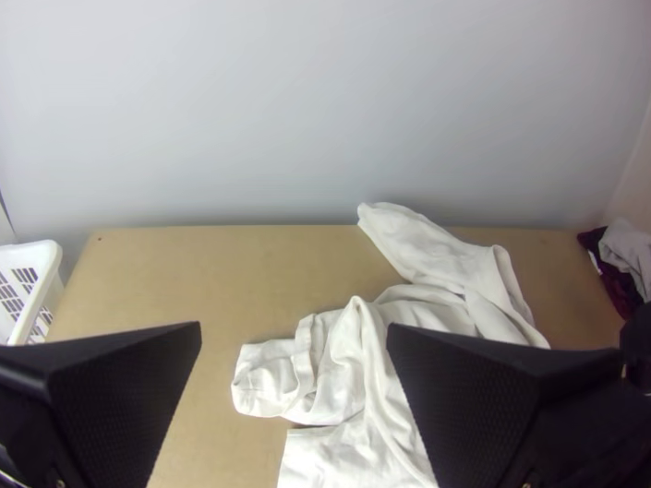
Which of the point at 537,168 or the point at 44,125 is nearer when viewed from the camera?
the point at 44,125

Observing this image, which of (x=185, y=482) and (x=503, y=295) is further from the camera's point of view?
(x=503, y=295)

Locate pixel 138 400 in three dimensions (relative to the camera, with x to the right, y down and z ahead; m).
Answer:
(-0.044, 0.038, 0.060)

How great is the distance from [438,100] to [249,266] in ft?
1.479

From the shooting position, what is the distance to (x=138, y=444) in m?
0.057

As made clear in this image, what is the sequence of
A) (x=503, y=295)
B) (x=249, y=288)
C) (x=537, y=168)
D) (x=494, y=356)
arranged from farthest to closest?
1. (x=537, y=168)
2. (x=249, y=288)
3. (x=503, y=295)
4. (x=494, y=356)

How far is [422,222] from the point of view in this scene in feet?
1.597

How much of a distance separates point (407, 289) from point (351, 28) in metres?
0.415

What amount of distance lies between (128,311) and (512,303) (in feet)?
1.678

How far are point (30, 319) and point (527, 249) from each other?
87.0cm

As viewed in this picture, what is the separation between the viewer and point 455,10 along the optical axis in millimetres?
416

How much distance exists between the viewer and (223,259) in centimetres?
44.5

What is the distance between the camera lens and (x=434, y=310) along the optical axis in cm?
40.6

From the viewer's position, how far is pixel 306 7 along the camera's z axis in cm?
39.8

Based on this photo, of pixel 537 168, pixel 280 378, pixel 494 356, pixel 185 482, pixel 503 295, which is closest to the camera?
pixel 494 356

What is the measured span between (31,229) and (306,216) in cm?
70.2

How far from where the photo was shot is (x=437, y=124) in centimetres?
56.5

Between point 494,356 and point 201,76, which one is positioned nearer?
point 494,356

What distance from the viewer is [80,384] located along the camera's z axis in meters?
0.042

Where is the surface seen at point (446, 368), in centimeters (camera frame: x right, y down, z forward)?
(3.2, 3.2, 7.4)

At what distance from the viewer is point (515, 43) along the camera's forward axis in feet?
1.504

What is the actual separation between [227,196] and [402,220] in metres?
0.334

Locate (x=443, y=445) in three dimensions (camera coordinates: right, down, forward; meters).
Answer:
(0.034, 0.055, 0.071)
